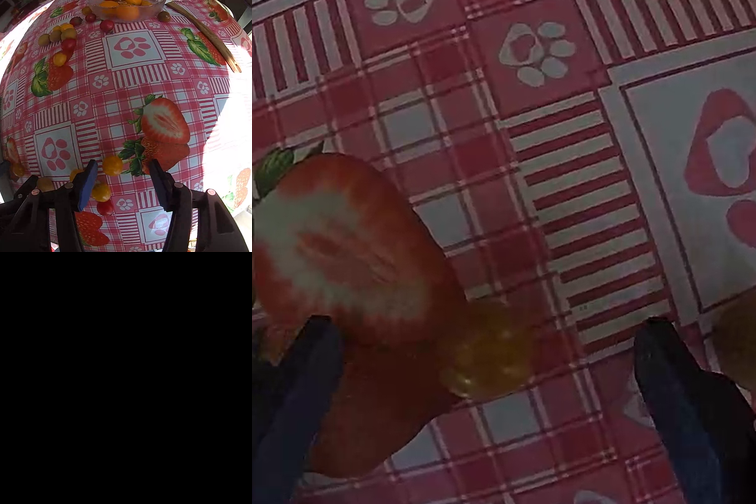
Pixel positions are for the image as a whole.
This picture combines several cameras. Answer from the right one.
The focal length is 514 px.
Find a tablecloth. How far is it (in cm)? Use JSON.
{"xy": [566, 21], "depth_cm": 13.2}
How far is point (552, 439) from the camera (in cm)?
11.9
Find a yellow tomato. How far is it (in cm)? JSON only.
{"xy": [487, 349], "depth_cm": 10.8}
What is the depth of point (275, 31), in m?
0.13
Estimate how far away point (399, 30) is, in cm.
13.3
